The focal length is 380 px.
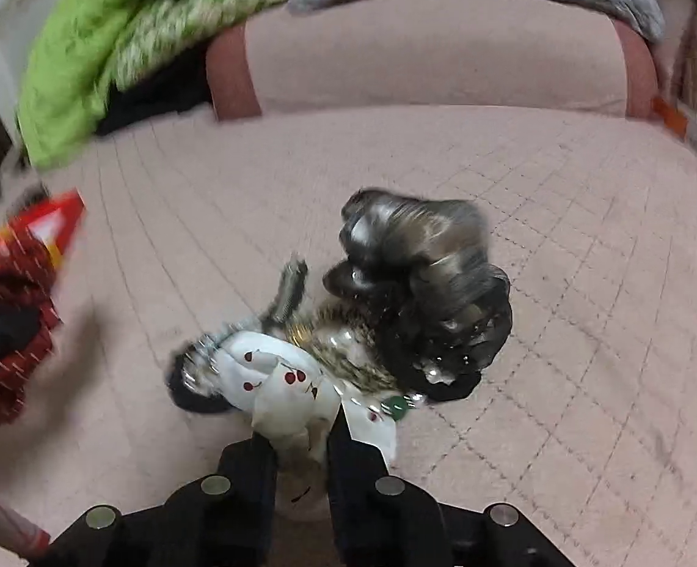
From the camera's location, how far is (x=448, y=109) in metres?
0.477

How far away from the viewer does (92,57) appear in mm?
497

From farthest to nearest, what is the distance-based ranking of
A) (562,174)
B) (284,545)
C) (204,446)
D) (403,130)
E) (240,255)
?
1. (403,130)
2. (562,174)
3. (240,255)
4. (204,446)
5. (284,545)

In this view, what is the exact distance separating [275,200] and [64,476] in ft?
0.895

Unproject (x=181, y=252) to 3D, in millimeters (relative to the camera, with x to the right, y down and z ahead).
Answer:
(-136, -27, 285)

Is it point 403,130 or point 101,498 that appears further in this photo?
point 403,130

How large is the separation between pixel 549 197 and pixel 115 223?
0.427m

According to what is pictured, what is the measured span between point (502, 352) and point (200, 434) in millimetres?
165

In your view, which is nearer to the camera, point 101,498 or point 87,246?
point 101,498

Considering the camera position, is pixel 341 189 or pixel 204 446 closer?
pixel 204 446

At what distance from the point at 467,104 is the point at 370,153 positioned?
254 mm

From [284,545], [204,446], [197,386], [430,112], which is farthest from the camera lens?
[430,112]

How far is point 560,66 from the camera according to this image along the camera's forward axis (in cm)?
44.8

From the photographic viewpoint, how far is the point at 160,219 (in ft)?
1.082

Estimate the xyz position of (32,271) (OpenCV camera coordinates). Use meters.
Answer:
(-0.155, -0.010, 0.137)

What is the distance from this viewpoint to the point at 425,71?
495 mm

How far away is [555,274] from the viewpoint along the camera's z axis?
228 millimetres

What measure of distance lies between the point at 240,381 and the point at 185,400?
0.279ft

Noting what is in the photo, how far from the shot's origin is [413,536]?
60mm

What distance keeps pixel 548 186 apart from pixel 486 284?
0.230 meters

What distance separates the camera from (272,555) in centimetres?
12.0

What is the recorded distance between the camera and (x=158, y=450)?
0.160 metres

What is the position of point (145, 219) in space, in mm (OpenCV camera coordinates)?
(-203, -68, 336)
